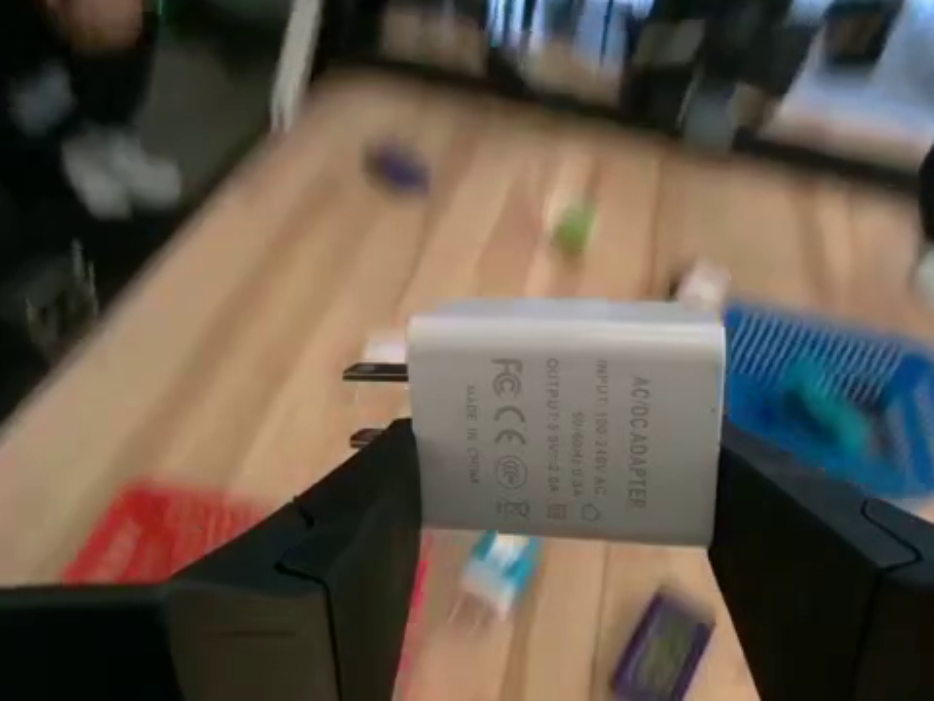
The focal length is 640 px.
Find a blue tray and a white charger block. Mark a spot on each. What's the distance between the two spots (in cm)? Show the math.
Blue tray: pixel (878, 367), depth ≈ 45.0 cm
White charger block: pixel (567, 386), depth ≈ 9.7 cm
Gap across the image ≈ 25.4 cm
Depth gap = 45.0 − 9.7 = 35.3 cm
Straight-line distance = √(gap across the image² + depth gap²) = √(25.4² + 35.3²) = 43.5 cm
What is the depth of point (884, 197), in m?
0.672
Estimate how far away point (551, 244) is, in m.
0.556
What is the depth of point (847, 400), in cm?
46.4
